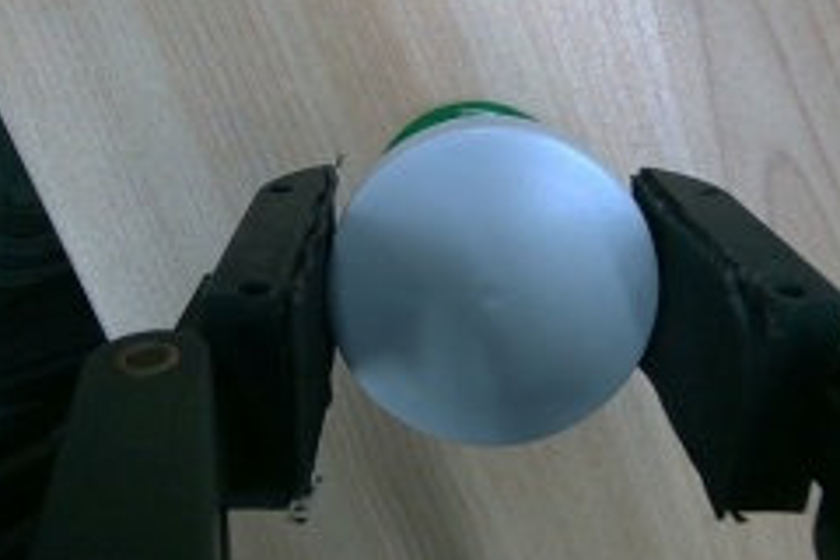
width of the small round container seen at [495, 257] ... 0.04 meters
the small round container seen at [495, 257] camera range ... 0.08 meters
